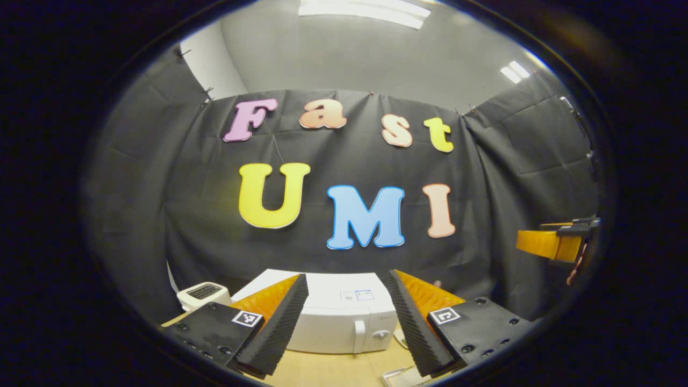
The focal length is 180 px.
Operator: Depth estimate for the white box-shaped microwave oven located at x=344, y=316, please. A rough figure will do. Tell me briefly.
Robot: The depth is 0.31 meters.
Operator: Work out how far pixel x=410, y=72 is from the camera's viewpoint. A rough figure will do. Tell me briefly.
Robot: 1.55 meters, roughly.
Operator: Depth order question: does pixel x=475, y=221 come after pixel x=384, y=295 going away from the camera?
Robot: yep
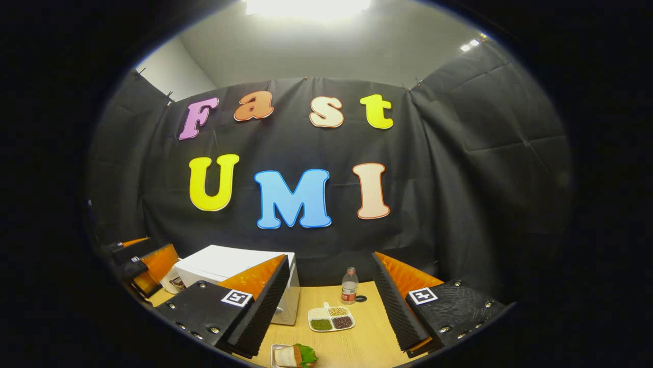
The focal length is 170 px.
Operator: Depth estimate for pixel x=332, y=92, please. A rough figure will do. Tell me briefly.
Robot: The depth is 0.79 meters.
Operator: Work out how far pixel x=305, y=102 is from the camera's viewpoint. A rough figure will do. Tell me briefly.
Robot: 0.76 meters, roughly.
Operator: Depth order question: does pixel x=397, y=249 come after pixel x=204, y=178 going away from the camera?
Robot: yep
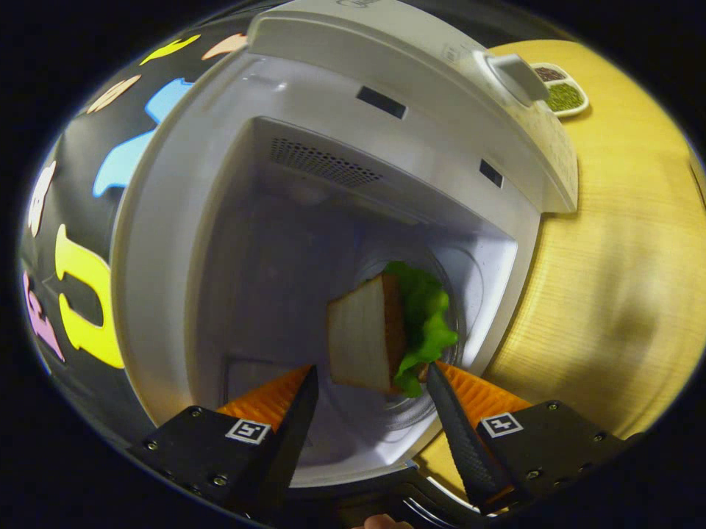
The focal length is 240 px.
Operator: Depth estimate for pixel x=259, y=425, please. A rough figure will do. Tell me briefly.
Robot: The depth is 0.06 meters.
Operator: Work out how far pixel x=533, y=319 is from the camera's viewpoint. A rough figure will do. Tell me briefly.
Robot: 0.15 meters, roughly.
Operator: Depth order question: does pixel x=262, y=391 come after pixel x=518, y=367 going away from the camera?
Robot: nope
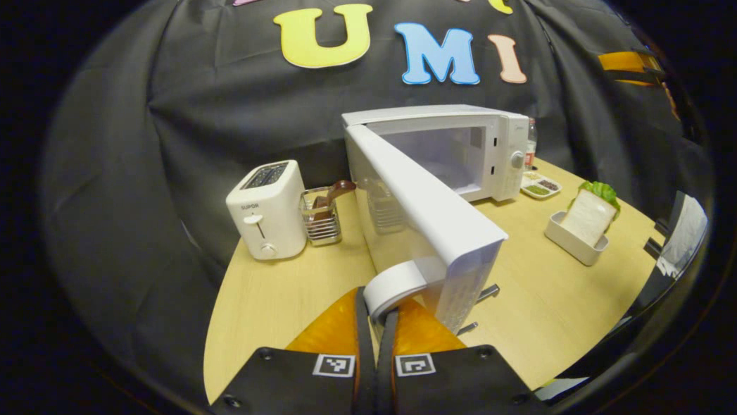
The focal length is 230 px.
Operator: Depth estimate for the microwave oven located at x=447, y=149, please. A rough figure will do. Tell me briefly.
Robot: The depth is 0.66 meters.
Operator: Work out how far the microwave door located at x=425, y=209 is from the camera's viewpoint. A rough figure will do. Tell me briefly.
Robot: 0.13 meters, roughly.
Operator: Depth order question: does the white door handle located at x=395, y=285 come after pixel x=362, y=127 going away from the camera?
Robot: nope
